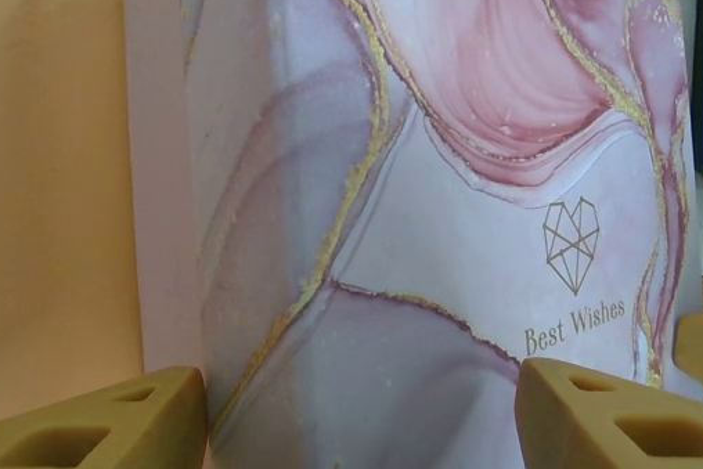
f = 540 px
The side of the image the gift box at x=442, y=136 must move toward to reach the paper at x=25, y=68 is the left.
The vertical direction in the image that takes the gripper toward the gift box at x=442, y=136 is up.
